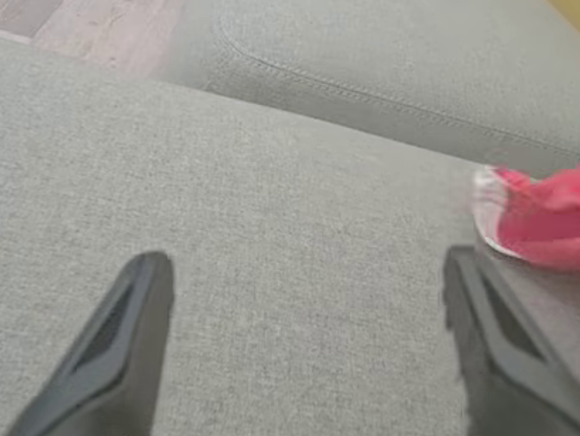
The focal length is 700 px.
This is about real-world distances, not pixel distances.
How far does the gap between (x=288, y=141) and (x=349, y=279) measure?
0.134 meters

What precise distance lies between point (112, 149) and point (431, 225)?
0.169 metres

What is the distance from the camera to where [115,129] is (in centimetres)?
36.5

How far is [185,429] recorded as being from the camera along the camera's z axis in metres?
0.224

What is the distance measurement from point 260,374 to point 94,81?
0.241 m

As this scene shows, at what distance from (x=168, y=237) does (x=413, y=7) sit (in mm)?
539

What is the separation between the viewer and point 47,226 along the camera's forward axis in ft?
0.930

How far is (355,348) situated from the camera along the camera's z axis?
27.3 centimetres

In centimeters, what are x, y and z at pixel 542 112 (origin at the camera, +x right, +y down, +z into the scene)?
(24.6, -10.3, 67.0)

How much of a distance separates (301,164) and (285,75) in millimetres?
240

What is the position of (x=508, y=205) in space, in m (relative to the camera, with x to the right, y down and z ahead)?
(0.115, -0.007, 0.364)

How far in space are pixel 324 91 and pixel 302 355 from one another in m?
0.386

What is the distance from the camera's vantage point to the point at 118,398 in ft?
0.264

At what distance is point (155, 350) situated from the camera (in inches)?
3.66

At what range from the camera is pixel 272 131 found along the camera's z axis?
1.388 ft

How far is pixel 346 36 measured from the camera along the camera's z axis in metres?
0.656

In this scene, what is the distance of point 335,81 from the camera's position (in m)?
0.615

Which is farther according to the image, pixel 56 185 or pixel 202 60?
pixel 202 60

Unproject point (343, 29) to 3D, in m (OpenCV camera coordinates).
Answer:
(0.052, -0.181, 0.662)
